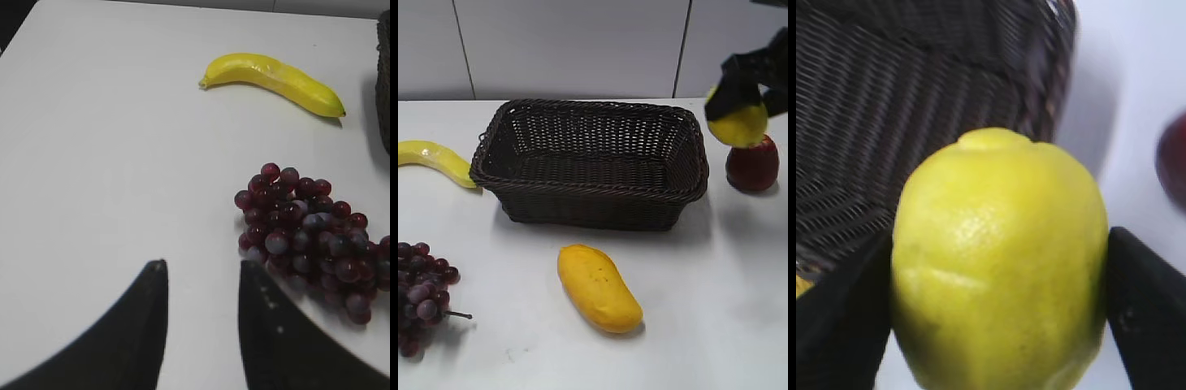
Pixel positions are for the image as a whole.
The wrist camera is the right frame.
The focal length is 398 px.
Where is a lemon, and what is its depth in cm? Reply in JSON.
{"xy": [1001, 264], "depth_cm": 8.6}
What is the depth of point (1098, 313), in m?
0.105
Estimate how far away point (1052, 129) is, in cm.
18.4
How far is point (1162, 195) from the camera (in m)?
0.269
